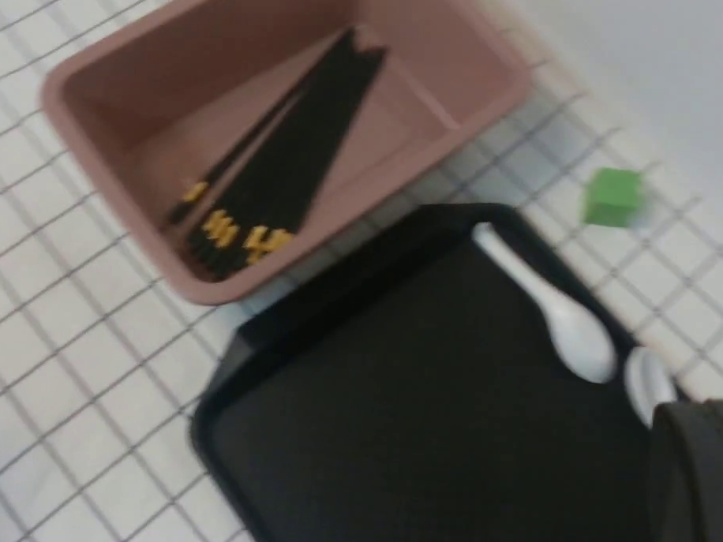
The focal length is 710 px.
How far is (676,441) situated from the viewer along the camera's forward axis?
11.5 centimetres

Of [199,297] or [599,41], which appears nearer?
[199,297]

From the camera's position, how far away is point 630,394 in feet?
1.659

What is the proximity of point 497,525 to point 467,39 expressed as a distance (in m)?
0.353

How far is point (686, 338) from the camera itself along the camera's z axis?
0.526m

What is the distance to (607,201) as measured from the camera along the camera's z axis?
54.4 centimetres

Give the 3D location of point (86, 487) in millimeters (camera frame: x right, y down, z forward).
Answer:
(-185, 146, 494)

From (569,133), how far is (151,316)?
1.196ft

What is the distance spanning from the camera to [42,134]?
0.600 meters

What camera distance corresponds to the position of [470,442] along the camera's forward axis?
0.501 m

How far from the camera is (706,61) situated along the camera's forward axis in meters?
0.522

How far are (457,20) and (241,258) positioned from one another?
0.241m

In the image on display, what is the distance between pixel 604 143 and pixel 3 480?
1.690ft

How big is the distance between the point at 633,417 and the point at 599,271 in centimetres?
46.2

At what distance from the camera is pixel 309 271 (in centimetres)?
54.6

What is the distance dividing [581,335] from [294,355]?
0.208 m

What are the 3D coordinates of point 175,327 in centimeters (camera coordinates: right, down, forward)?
(-13.6, 4.1, 53.5)

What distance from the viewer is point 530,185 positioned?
575 millimetres

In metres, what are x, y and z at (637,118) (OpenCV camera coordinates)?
(0.232, -0.128, 0.593)
